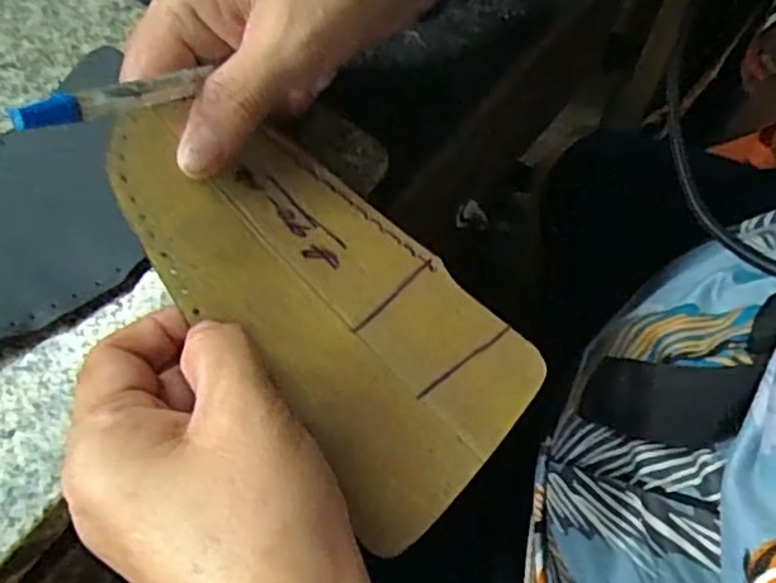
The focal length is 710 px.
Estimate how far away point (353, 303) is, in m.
0.239
